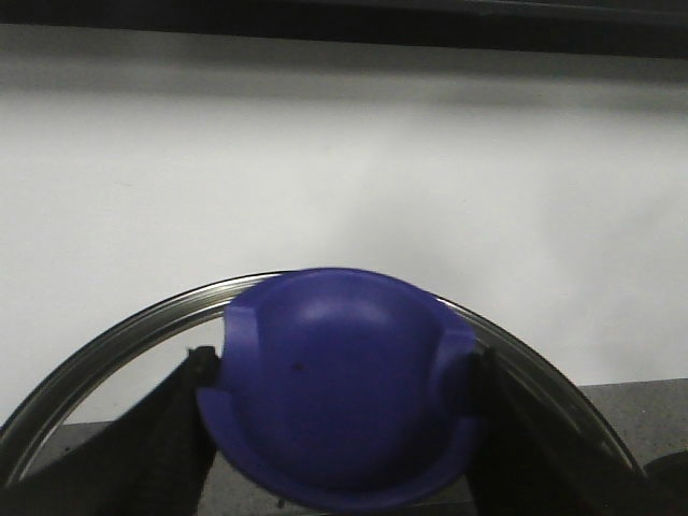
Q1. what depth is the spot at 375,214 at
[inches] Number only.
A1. 14.6

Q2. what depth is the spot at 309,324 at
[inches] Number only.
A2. 4.7

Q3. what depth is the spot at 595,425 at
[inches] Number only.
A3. 6.5

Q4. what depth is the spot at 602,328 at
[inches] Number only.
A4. 18.2

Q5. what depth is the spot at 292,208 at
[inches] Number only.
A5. 14.0

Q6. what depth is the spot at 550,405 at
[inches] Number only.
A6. 6.6

